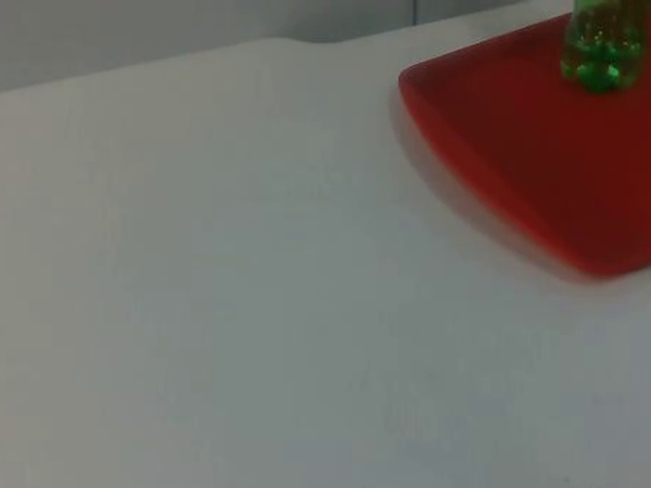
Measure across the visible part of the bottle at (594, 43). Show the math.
Physical size ~ 5.8 cm
Edge pixels: (565, 41), (645, 48)
Apparent size = sqrt((645 - 565)**2 + (48 - 41)**2) = 80 px
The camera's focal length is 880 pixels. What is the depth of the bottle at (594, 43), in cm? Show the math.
Depth = focal length * physical size / apparent size = 880 * 5.8 / 80 = 63.8 cm
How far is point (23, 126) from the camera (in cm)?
67.2
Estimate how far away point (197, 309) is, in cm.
54.4
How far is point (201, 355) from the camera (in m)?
0.52
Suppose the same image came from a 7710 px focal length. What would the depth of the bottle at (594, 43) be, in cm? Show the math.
Depth = focal length * physical size / apparent size = 7710 * 5.8 / 80 = 559.0 cm
